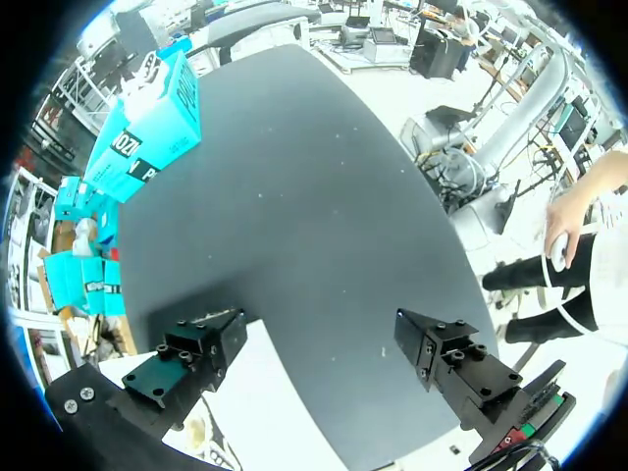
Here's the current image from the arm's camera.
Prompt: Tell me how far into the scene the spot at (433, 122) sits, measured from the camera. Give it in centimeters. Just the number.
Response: 87.7

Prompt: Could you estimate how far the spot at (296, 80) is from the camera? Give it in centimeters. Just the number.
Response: 41.0

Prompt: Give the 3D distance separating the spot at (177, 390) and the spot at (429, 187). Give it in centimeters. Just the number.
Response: 39.8

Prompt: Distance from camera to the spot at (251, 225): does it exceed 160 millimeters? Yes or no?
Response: Yes.

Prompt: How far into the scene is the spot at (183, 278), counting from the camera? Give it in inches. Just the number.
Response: 11.9

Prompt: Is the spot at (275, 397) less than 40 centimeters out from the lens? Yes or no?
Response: Yes.

